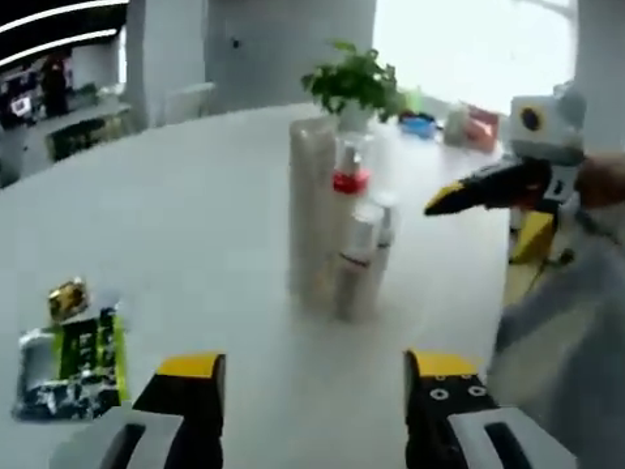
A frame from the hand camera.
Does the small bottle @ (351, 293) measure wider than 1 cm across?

yes

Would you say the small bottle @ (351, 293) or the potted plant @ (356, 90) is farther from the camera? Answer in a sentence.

The potted plant sits farther back.

